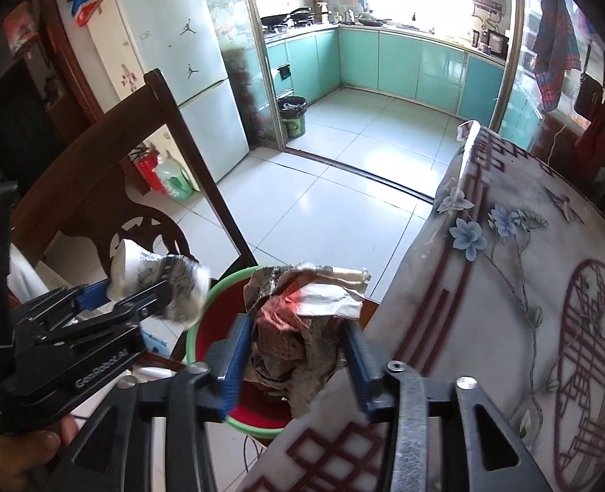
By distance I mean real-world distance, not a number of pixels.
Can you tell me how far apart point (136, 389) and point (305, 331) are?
0.256 ft

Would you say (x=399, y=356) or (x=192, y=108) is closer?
(x=399, y=356)

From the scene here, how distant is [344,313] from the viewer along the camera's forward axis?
0.11m

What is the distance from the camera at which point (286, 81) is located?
5.527ft

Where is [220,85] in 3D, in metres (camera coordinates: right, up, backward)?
(-0.479, 0.968, -1.199)

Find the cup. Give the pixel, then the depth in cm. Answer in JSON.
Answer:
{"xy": [188, 289], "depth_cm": 18.0}

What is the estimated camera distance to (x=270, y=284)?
0.14m

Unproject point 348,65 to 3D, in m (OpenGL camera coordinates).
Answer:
(0.504, 1.935, -2.101)

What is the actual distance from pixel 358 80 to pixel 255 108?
142.9cm

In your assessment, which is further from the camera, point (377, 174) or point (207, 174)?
point (377, 174)

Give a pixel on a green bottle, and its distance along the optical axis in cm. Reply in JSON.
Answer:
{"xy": [171, 179], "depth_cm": 138.8}

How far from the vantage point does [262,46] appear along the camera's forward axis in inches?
41.77

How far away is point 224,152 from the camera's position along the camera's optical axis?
4.939ft

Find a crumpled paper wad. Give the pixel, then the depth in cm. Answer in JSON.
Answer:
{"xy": [299, 311], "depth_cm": 11.4}

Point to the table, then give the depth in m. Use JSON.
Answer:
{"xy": [501, 271], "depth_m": 0.241}

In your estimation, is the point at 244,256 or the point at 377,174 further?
the point at 377,174

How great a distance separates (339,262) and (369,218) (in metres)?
0.31

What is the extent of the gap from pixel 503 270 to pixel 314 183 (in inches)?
51.12

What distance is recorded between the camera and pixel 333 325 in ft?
0.38

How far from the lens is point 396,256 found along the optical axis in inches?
44.29

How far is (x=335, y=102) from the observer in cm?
210.9
